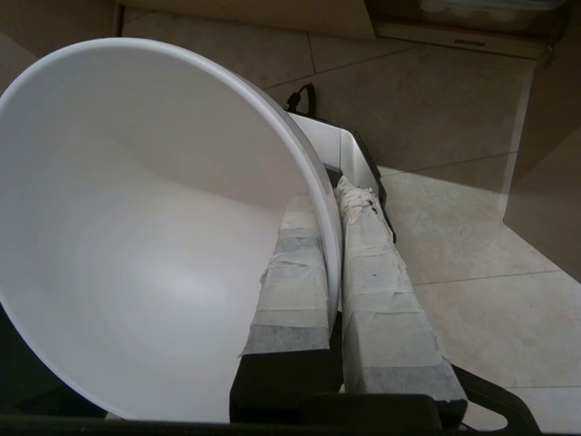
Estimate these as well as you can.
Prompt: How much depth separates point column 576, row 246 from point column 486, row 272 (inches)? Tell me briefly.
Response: My estimate is 21.5 in.

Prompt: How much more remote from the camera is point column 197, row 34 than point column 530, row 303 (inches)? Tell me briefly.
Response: Estimated 8.2 in.

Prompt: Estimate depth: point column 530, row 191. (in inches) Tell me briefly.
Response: 32.9 in or so.

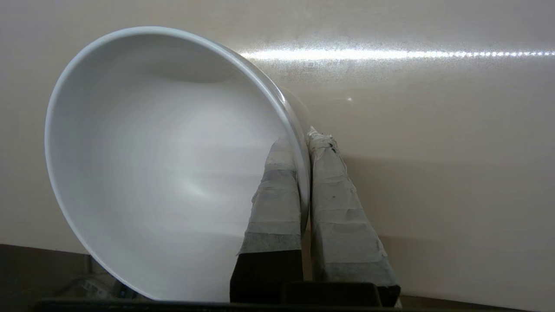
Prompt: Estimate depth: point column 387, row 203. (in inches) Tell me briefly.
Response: 7.5 in or so.

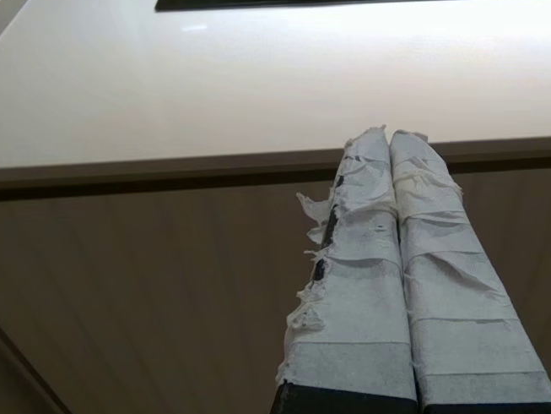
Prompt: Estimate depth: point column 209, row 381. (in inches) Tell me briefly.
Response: 30.7 in or so.

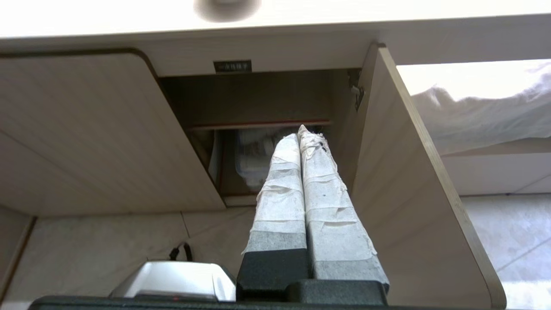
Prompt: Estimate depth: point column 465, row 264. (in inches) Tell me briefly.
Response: 12.3 in or so.

